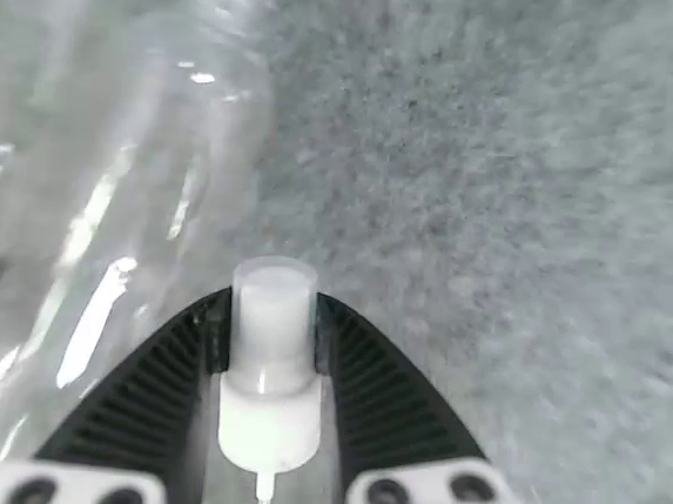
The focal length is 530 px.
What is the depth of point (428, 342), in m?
0.175
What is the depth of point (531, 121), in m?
0.151
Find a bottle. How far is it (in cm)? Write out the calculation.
Pixel: (157, 136)
Opposite edges: (9, 190), (178, 279)
Apparent span = sqrt((178 - 9)**2 + (279 - 190)**2) = 191 px
Physical span ~ 5.6 cm
Depth = focal length * physical span / apparent span = 530 * 5.6 / 191 = 15.5 cm
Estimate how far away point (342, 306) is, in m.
0.129
